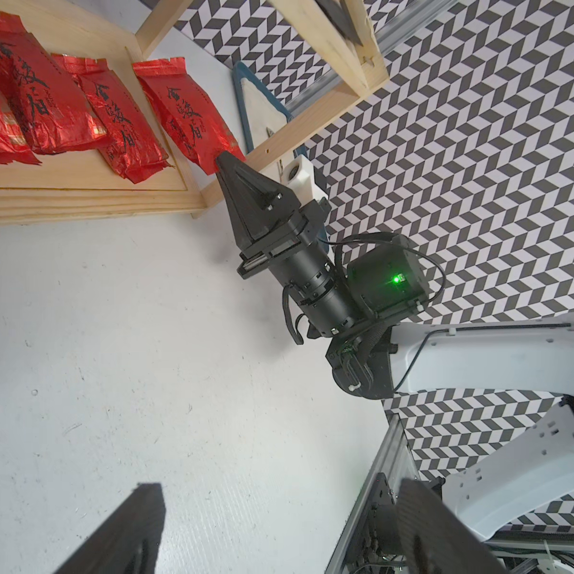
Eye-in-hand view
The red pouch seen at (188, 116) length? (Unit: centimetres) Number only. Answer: 10.2
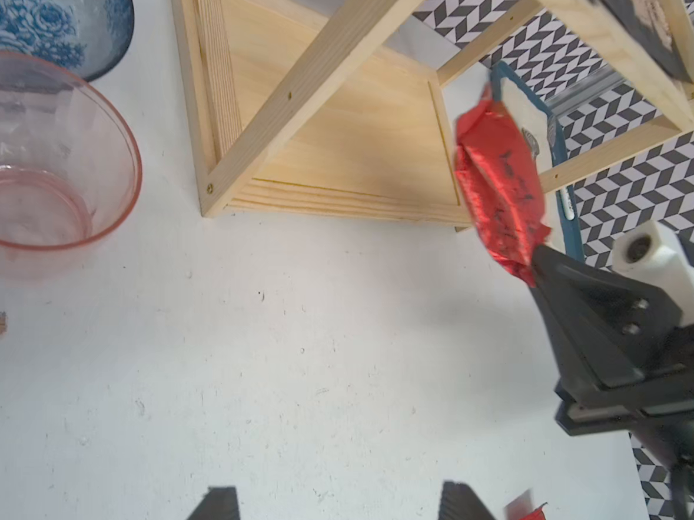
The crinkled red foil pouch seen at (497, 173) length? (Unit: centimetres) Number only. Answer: 9.2
